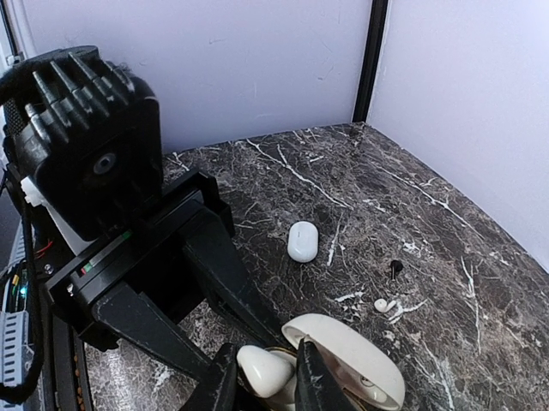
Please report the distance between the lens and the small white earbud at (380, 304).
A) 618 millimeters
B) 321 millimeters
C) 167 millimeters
B) 321 millimeters
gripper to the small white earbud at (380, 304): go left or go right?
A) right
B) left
A) right
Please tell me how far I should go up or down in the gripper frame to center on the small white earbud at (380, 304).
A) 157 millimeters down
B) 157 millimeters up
A) 157 millimeters down
